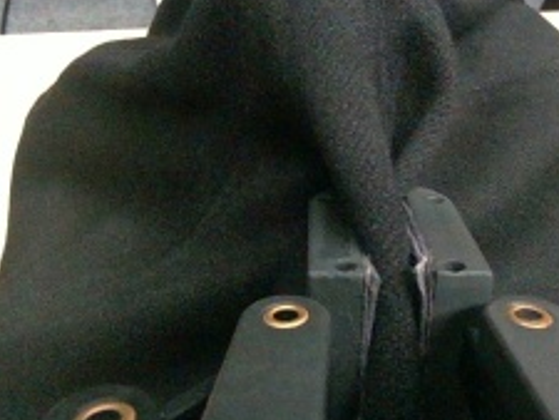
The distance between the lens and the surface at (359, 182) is 3.6 inches.
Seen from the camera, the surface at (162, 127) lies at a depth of 6.1 inches.
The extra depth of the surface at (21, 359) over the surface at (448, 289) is 1.3 inches.
